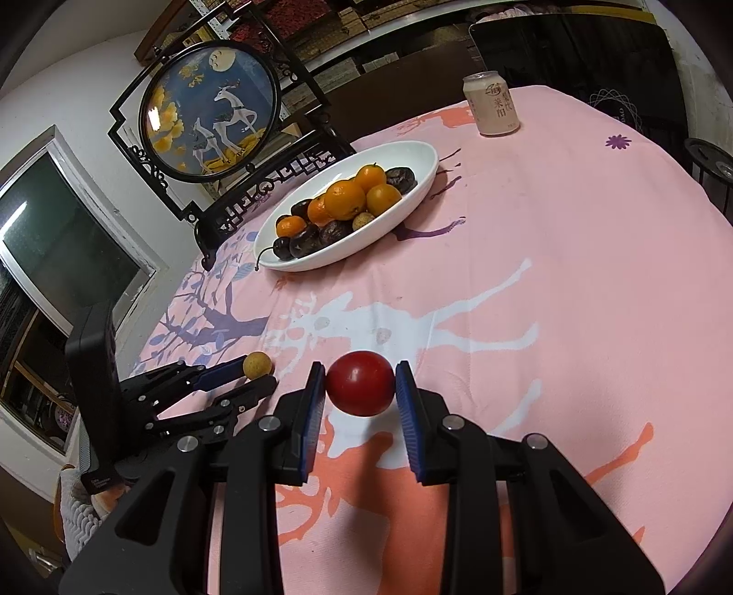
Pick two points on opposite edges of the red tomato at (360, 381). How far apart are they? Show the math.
Actual size ≈ 3.0 cm
Edge pixels: (360, 350), (360, 417)
Size in pixels = 417 - 350 = 67 px
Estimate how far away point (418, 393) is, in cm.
9.4
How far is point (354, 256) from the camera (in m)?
0.27
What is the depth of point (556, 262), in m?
0.15
